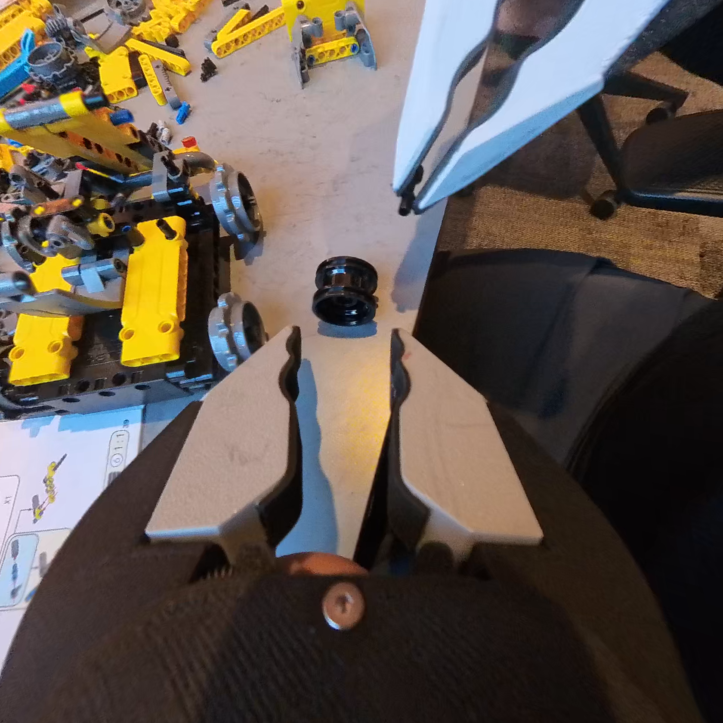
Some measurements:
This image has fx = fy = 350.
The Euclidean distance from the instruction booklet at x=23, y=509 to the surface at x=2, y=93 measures 34.4 cm.
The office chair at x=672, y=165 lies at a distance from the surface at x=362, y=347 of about 25.9 cm.
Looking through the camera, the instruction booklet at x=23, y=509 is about 15.3 cm away.
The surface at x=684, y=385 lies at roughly 19.5 cm from the camera.
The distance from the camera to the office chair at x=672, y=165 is 24.8 cm.
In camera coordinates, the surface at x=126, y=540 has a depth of 6.0 cm.
